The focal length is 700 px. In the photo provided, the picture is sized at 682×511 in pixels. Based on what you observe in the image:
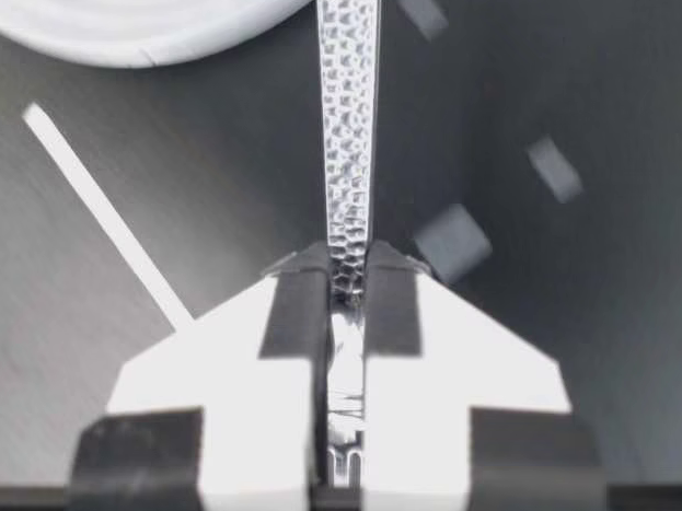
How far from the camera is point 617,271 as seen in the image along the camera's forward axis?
250mm

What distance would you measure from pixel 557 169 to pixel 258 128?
0.380ft

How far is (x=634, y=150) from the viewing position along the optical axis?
0.809ft

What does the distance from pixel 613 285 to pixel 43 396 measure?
24.7 cm

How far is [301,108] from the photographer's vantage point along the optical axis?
275mm

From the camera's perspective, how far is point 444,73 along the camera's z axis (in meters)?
0.26

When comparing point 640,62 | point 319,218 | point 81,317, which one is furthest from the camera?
point 81,317

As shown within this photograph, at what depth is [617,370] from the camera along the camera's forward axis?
25.3 cm

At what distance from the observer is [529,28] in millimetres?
253

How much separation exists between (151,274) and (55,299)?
0.05m

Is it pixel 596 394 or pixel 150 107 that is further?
pixel 150 107

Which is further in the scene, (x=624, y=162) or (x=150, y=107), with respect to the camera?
(x=150, y=107)

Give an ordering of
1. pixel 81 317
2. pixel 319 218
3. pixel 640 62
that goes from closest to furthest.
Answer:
pixel 640 62, pixel 319 218, pixel 81 317

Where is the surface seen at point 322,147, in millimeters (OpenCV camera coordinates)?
(-7, -42, 273)

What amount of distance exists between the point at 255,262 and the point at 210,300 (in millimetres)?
26

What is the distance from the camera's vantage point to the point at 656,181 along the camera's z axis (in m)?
0.25

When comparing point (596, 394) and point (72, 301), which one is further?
point (72, 301)

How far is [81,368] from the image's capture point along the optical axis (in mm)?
308

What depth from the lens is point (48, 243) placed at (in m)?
0.31

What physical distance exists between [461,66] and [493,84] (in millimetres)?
14

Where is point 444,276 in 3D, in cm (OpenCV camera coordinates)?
(4.0, 0.8, 26.6)

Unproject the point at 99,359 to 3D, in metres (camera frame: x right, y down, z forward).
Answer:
(-0.106, 0.046, 0.306)

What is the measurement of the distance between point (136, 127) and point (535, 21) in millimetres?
164
